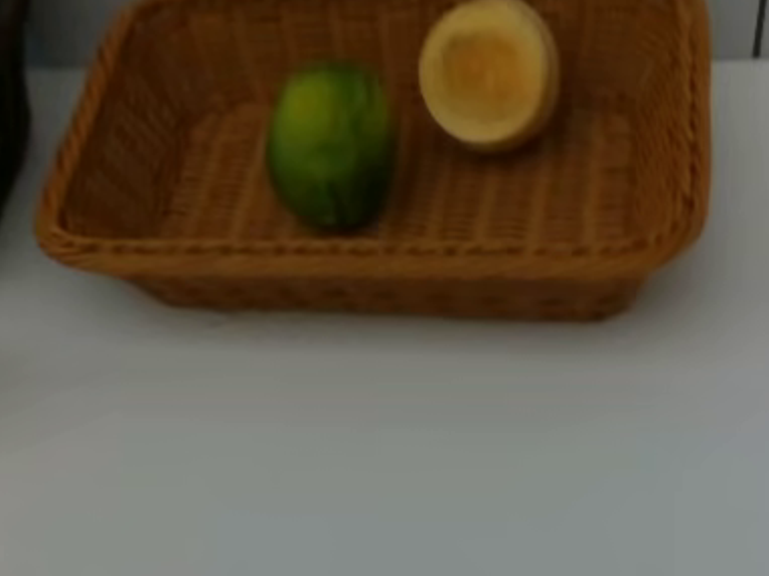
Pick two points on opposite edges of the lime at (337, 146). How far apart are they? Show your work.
Physical size ≈ 6.0 cm
Edges: (266, 146), (395, 146)
Size in the image = 395 - 266 = 129 px
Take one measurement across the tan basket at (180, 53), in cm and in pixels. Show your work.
Physical size ≈ 28.4 cm
Edges: (65, 144), (709, 144)
Size in the image = 709 - 65 = 644 px
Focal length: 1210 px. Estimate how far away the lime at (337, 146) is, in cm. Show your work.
Distance from the camera = focal length × physical size / size in the image = 1210 × 6.0 / 129 = 56.3 cm
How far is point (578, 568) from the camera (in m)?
0.476
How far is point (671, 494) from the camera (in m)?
0.490
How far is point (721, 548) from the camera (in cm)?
47.3
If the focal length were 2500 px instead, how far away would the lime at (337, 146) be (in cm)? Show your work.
Distance from the camera = focal length × physical size / size in the image = 2500 × 6.0 / 129 = 116.3 cm
